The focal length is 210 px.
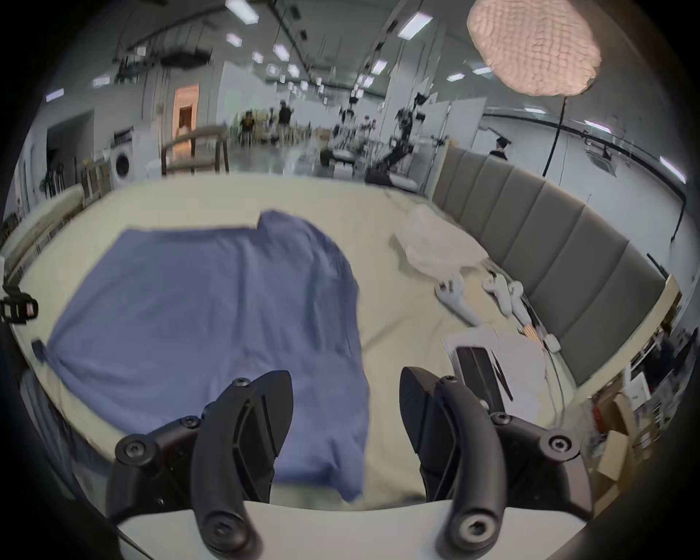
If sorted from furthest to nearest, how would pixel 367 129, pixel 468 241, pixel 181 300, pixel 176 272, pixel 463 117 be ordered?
pixel 367 129 > pixel 463 117 > pixel 468 241 > pixel 176 272 > pixel 181 300

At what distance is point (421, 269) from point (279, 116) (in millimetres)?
7401

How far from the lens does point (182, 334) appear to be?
0.777 feet

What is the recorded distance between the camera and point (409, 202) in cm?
94.8

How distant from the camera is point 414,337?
1.098 ft

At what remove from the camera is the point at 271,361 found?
0.824 feet

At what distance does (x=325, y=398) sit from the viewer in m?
0.229

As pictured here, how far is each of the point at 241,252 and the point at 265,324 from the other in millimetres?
201

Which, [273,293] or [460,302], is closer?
[273,293]

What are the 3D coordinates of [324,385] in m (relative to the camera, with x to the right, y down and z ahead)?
(-0.034, 0.135, 0.242)

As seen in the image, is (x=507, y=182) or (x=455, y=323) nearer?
(x=455, y=323)

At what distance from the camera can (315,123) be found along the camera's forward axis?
5.823 m

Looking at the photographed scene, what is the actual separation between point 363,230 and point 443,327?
1.190 ft

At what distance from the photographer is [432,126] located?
2843 millimetres

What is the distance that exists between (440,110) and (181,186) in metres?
3.878

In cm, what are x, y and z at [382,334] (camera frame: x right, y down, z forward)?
(5.3, 8.7, 32.8)

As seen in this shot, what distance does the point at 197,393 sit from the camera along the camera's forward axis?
0.187 m

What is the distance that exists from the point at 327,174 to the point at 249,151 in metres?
3.137

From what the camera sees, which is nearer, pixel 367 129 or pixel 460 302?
pixel 460 302

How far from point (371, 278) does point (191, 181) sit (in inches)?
40.05

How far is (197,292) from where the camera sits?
30.3cm

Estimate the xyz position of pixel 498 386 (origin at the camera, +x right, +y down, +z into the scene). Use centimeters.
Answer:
(24.9, 17.8, 26.0)

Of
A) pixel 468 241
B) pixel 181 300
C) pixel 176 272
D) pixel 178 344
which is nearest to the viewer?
pixel 178 344
